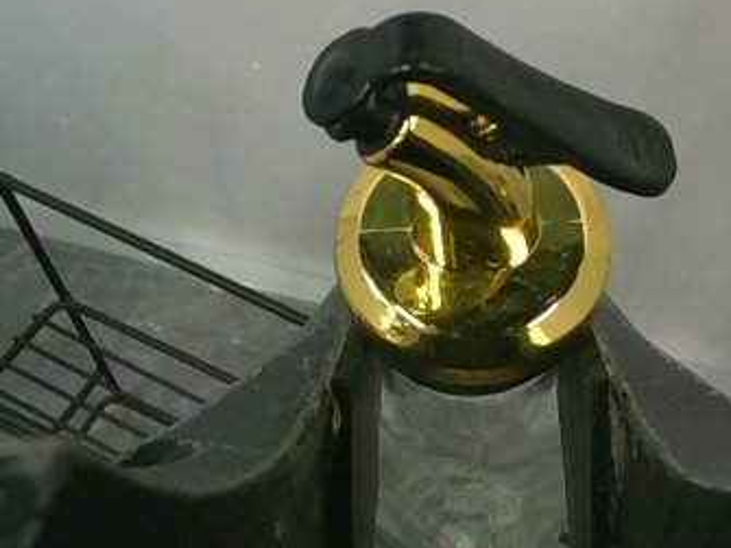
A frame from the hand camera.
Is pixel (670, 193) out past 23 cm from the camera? yes
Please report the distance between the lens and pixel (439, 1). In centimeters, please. 40.5 cm
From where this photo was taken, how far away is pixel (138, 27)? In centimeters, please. 48.6 cm
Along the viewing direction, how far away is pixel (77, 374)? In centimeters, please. 60.1 cm
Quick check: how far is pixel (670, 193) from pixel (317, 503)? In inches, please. 16.9 in
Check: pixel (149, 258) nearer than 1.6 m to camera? yes
